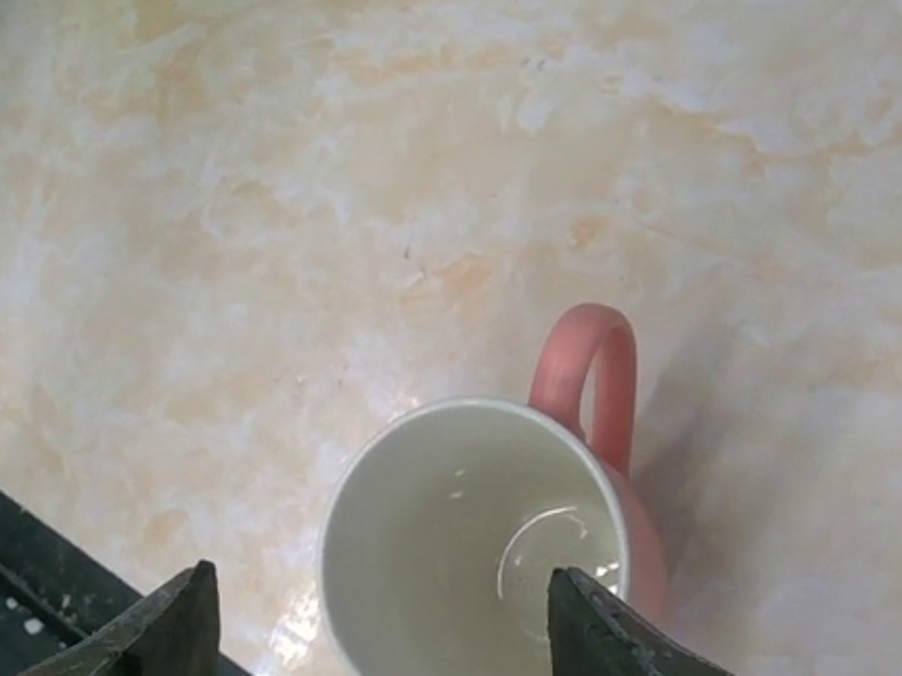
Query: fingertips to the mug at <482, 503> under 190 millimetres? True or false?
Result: true
